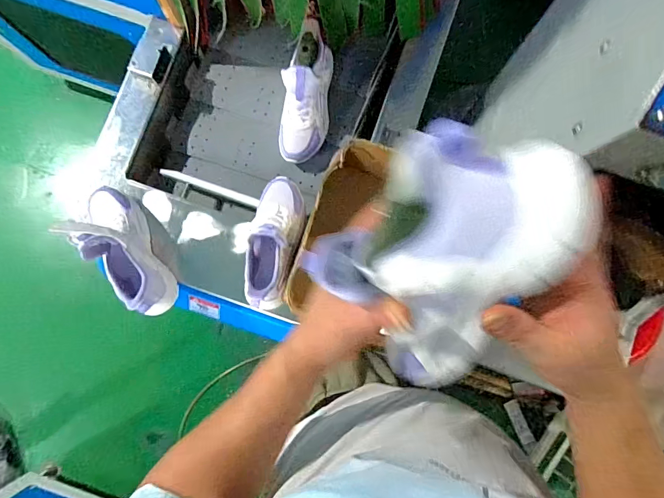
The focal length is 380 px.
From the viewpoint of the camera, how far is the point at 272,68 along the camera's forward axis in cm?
83.7

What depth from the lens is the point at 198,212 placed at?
78.7 centimetres

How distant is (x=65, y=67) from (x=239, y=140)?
891 mm

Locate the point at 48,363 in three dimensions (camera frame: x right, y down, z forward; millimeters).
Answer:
(-1211, 491, 1612)

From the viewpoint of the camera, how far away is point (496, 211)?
0.781ft

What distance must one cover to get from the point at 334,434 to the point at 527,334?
9.24 inches

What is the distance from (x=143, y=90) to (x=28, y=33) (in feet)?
2.390

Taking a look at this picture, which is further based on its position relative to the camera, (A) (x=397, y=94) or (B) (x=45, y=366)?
(B) (x=45, y=366)

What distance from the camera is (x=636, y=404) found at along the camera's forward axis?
0.966 feet

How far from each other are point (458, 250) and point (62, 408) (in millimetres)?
1922

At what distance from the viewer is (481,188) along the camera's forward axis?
0.234 meters

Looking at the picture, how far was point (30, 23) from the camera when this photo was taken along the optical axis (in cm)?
114.7

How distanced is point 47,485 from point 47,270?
975 millimetres

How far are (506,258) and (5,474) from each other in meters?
1.918

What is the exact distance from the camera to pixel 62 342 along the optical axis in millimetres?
1667

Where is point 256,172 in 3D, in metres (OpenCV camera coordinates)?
(-0.165, -0.166, 0.838)

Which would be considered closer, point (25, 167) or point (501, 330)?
point (501, 330)

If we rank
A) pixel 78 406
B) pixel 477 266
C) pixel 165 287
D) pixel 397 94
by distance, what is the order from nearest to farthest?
pixel 477 266, pixel 165 287, pixel 397 94, pixel 78 406

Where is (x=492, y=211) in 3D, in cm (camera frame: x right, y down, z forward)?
(9.9, -2.3, 23.9)

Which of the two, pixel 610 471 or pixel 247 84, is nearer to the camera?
pixel 610 471

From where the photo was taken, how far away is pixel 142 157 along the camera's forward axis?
30.97 inches

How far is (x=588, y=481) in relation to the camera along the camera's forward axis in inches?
12.87

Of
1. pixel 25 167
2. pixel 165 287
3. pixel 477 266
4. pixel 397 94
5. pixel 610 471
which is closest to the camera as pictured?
pixel 477 266
